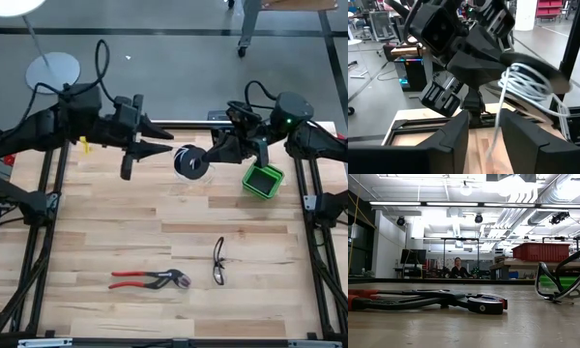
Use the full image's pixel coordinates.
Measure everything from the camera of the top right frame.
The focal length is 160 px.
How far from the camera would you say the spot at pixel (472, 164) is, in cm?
55.9 cm
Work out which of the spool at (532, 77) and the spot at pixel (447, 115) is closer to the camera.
the spool at (532, 77)
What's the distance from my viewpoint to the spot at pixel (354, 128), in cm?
193.2 cm
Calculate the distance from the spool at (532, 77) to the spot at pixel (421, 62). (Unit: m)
2.331 m
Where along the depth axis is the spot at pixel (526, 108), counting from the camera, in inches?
5.4 in
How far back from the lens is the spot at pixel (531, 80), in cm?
12.5 cm
